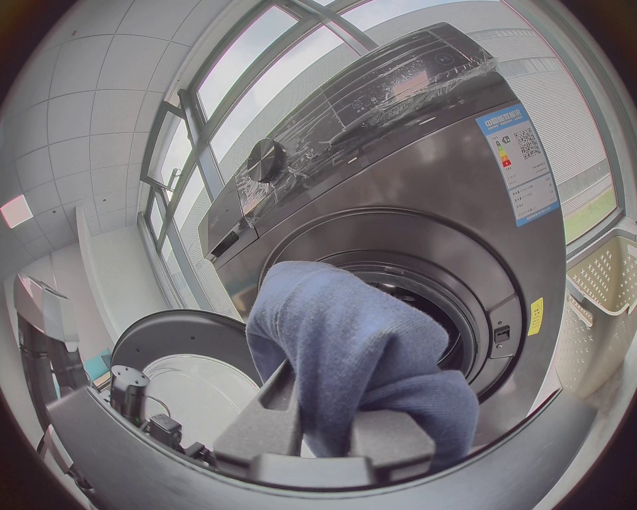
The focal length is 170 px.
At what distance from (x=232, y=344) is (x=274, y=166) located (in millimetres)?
315

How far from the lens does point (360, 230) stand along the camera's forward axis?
0.634ft

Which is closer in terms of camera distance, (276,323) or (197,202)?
(276,323)

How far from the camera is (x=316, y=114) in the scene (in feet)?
0.532

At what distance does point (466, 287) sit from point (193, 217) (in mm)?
2356

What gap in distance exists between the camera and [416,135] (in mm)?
127

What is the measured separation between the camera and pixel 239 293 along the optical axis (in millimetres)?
354

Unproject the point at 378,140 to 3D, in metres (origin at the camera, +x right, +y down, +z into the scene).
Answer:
(0.058, -0.111, 0.143)

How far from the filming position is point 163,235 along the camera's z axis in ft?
7.571

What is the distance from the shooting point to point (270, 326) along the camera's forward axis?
85 mm

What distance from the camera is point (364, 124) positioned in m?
0.140

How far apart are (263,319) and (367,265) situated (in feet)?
0.475

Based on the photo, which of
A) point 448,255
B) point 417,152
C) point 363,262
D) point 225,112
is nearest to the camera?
point 417,152

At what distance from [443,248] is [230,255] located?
346 millimetres

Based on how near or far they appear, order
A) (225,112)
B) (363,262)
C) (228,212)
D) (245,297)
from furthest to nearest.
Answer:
(225,112) > (245,297) > (228,212) > (363,262)

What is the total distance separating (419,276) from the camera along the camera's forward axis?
0.573 ft

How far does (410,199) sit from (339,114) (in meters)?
0.115

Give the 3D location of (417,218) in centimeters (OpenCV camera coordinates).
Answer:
(9.9, -3.6, 15.7)

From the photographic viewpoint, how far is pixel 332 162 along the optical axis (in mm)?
170

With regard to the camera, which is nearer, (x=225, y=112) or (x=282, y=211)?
(x=282, y=211)

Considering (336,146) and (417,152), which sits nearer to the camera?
(417,152)

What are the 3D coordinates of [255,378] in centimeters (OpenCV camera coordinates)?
(-12.8, 25.1, 29.0)

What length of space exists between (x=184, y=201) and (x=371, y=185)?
2.443m
